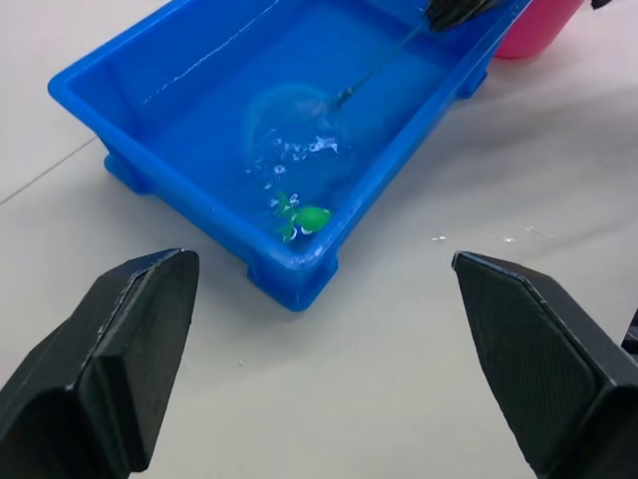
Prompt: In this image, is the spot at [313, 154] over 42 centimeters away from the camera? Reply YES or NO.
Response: NO

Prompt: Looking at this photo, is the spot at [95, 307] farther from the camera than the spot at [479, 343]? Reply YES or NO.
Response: NO

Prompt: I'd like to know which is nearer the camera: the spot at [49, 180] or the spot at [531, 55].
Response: spot at [49, 180]

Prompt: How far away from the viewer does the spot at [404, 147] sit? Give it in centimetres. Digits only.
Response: 22.7

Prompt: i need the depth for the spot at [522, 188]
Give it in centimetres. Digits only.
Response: 30.9

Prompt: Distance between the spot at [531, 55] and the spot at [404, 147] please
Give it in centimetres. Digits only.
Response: 24.3

